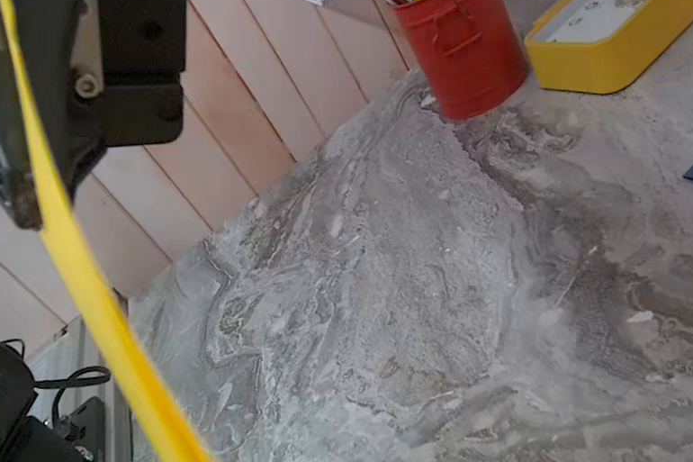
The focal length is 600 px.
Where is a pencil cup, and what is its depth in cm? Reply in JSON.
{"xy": [454, 24], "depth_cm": 52.2}
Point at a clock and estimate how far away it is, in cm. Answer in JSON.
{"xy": [593, 43], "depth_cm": 46.2}
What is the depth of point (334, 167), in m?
0.658
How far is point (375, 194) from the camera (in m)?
0.569
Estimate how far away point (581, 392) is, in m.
0.314
